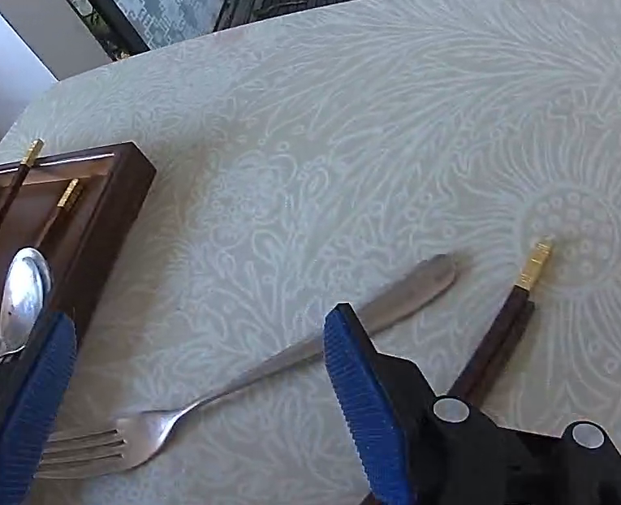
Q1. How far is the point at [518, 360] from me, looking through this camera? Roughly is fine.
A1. 168mm or so.

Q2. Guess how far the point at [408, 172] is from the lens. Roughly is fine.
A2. That's 229mm.

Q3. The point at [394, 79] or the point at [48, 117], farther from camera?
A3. the point at [48, 117]

